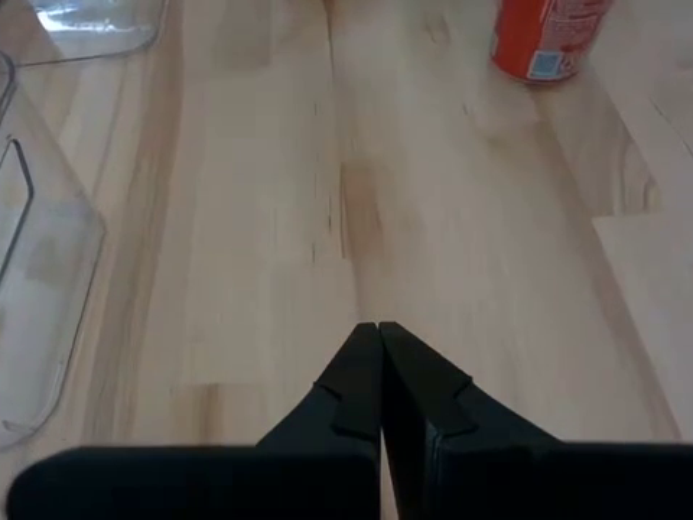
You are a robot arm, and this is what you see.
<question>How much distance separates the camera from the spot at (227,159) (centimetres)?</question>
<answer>Around 30.9 cm</answer>
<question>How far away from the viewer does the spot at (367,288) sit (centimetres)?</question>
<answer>Around 25.7 cm</answer>
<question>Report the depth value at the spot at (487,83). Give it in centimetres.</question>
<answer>Around 33.5 cm</answer>
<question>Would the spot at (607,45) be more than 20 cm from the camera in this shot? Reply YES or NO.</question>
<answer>YES</answer>
